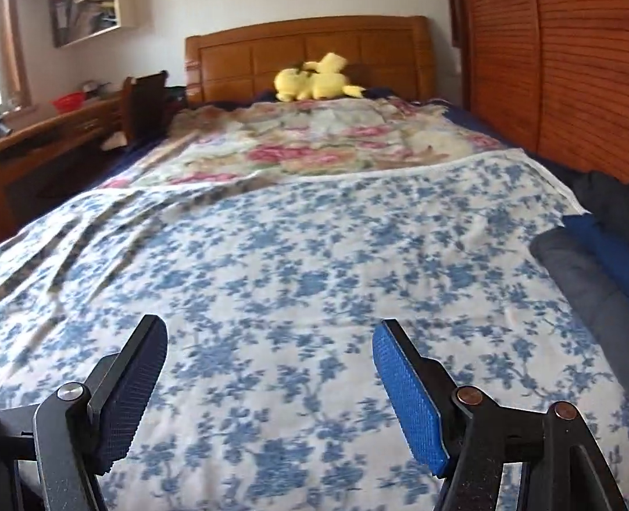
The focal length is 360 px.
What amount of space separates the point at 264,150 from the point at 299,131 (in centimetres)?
31.4

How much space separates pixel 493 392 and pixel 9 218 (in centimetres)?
160.9

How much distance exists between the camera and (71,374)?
0.350 metres

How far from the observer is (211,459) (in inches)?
10.69

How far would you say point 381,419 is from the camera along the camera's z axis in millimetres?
306

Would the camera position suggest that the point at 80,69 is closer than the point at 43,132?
No

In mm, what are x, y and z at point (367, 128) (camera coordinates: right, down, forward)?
(225, -516, 1397)

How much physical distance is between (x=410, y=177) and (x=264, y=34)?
4.817 ft

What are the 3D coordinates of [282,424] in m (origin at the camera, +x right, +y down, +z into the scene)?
(-0.026, 0.158, 0.308)

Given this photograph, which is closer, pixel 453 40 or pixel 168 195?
pixel 168 195

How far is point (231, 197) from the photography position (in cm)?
84.0

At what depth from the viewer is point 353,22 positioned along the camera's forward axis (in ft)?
5.556

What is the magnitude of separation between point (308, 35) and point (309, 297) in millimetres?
1777

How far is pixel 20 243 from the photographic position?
0.684 m

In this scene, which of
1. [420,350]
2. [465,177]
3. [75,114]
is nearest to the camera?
[420,350]

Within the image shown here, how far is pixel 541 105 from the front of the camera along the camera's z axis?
0.910 m

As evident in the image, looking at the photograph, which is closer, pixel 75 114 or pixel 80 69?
pixel 75 114

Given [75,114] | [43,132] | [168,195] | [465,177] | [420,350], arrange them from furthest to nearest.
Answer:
[75,114] → [43,132] → [168,195] → [465,177] → [420,350]

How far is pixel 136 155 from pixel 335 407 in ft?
4.293

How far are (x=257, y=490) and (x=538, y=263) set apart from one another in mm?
503

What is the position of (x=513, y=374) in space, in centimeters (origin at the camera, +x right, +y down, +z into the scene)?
(21.7, 13.0, 33.0)

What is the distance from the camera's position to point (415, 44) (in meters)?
1.718

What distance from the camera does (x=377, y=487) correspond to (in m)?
0.242
